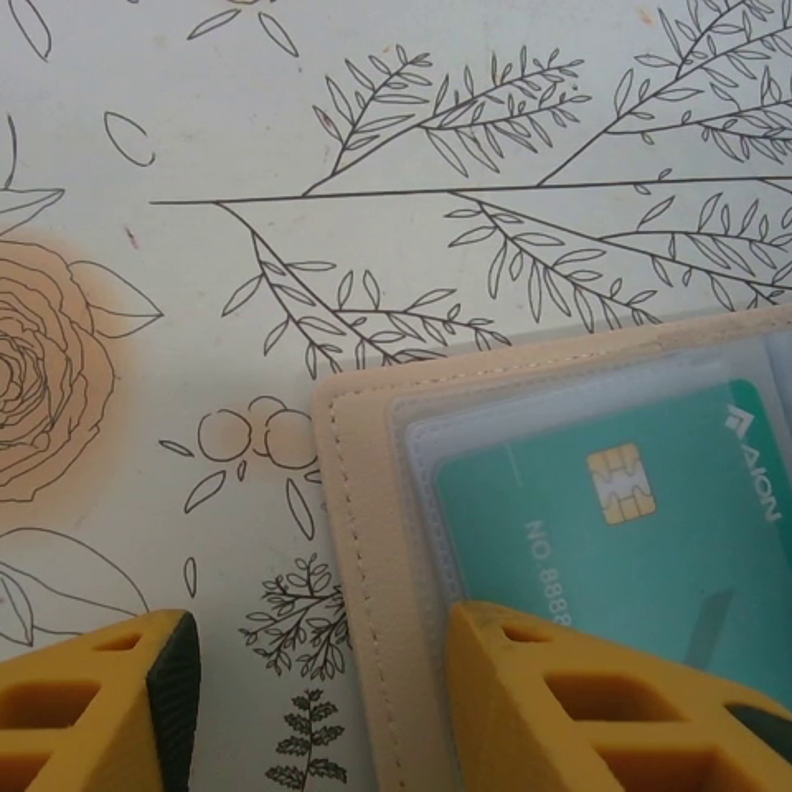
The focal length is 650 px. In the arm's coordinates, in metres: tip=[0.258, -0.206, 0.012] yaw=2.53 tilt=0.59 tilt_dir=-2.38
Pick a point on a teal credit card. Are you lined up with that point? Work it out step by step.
Teal credit card: pixel (642, 527)
Spot straight below the gripper: (316, 629)
Gap right in the picture ≈ 0.051 m
Gap up in the picture ≈ 0.015 m
Picture right, in the arm's axes = (cos(yaw), sin(yaw)) = (cos(2.53), sin(2.53)) = (-0.819, 0.574)
Picture up, in the arm's axes = (-sin(yaw), cos(yaw)) = (-0.574, -0.819)
Move = gap right · picture right + gap up · picture up = 0.051 · (-0.819, 0.574) + 0.015 · (-0.574, -0.819) = (-0.050, 0.017) m
Goal = tip + move = (0.258, -0.206) + (-0.050, 0.017) = (0.208, -0.189) m
Length of the move = √((-0.050)² + 0.017²) = 0.053 m
Lined up (within 0.02 m)? 0.053 ≥ 0.02, so no
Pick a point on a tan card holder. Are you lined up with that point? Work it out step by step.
Tan card holder: pixel (408, 718)
Spot straight below the gripper: (316, 629)
Gap right in the picture ≈ 0.015 m
Gap up in the picture ≈ -0.014 m
Picture right, in the arm's axes = (cos(yaw), sin(yaw)) = (cos(2.53), sin(2.53)) = (-0.819, 0.574)
Picture up, in the arm's axes = (-sin(yaw), cos(yaw)) = (-0.574, -0.819)
Move = gap right · picture right + gap up · picture up = 0.015 · (-0.819, 0.574) + (-0.014) · (-0.574, -0.819) = (-0.004, 0.020) m
Goal = tip + move = (0.258, -0.206) + (-0.004, 0.020) = (0.254, -0.186) m
Length of the move = √((-0.004)² + 0.020²) = 0.02040 m
Lined up (within 0.02 m)? 0.02040 ≥ 0.02, so no
